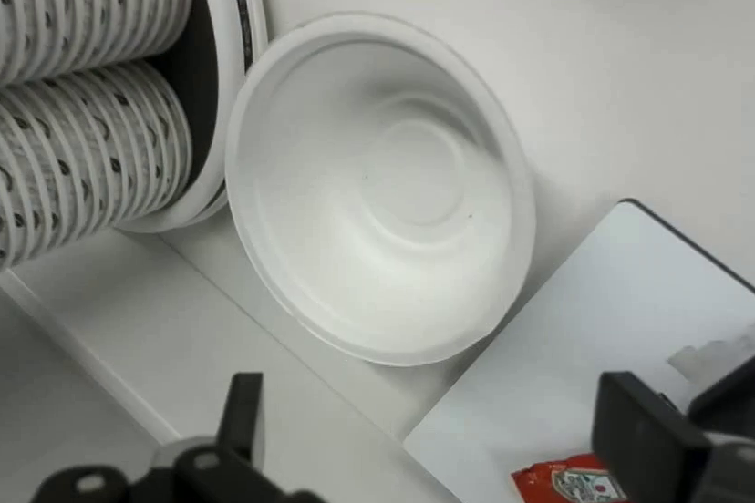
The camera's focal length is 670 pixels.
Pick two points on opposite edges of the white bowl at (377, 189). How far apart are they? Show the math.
Actual size ≈ 16.2 cm
Edge pixels: (307, 24), (452, 355)
Size in pixels = √((452 − 307)² + (355 − 24)²) = 361 px
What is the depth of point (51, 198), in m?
0.329
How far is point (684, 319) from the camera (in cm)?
27.7
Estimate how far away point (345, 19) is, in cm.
26.5
